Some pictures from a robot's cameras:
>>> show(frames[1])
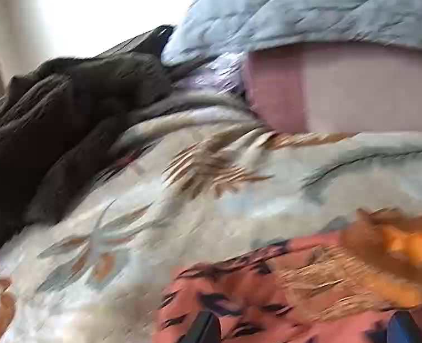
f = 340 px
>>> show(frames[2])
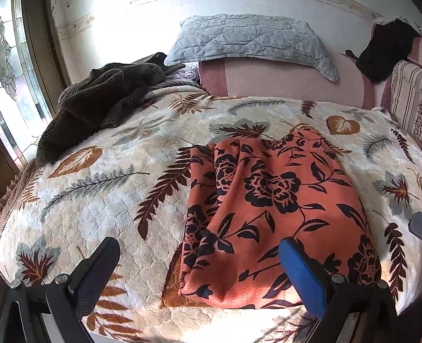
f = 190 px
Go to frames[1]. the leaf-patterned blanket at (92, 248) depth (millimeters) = 368
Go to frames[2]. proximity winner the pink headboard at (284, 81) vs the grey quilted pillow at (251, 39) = grey quilted pillow
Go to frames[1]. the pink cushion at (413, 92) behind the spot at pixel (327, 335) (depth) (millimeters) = 267
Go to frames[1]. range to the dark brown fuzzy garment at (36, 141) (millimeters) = 456
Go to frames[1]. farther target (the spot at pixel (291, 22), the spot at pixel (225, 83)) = spot at pixel (225, 83)
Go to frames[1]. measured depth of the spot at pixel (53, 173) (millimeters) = 465
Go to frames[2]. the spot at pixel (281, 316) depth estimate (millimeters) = 148
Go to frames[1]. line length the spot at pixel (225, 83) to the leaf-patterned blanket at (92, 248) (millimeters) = 386
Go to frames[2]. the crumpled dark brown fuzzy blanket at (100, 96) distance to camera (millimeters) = 477
